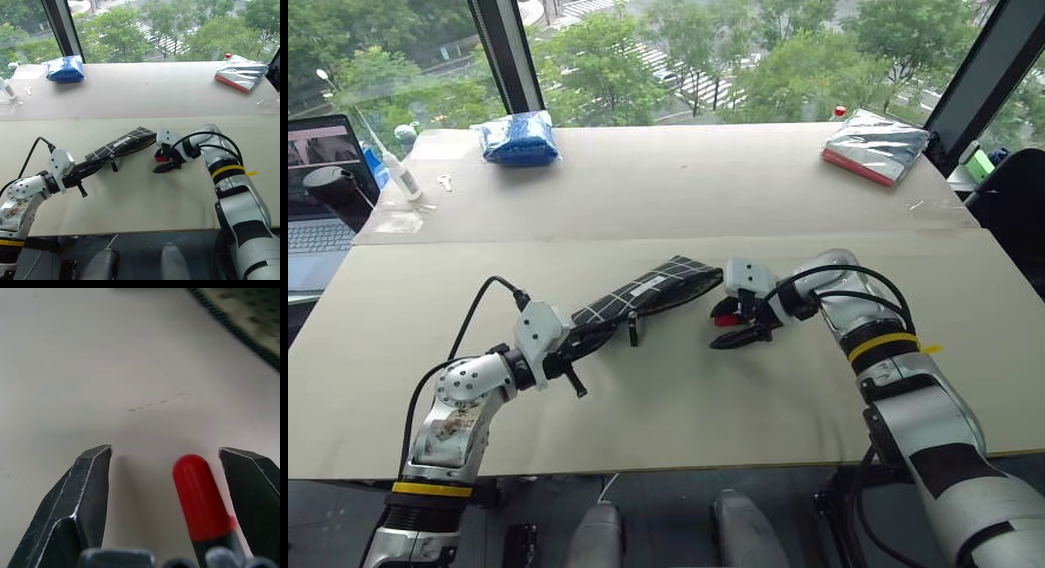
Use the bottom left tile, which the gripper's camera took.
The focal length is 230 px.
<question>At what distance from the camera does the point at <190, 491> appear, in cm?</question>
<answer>9.6 centimeters.</answer>
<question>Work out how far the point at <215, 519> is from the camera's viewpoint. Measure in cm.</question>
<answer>8.8 centimeters.</answer>
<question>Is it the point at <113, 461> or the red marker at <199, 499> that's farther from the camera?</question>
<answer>The point at <113, 461>.</answer>
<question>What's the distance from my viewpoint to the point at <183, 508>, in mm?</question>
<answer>97 millimeters.</answer>
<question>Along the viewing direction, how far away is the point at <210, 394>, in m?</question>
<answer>0.126 meters.</answer>
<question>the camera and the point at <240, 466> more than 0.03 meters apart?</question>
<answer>Yep.</answer>
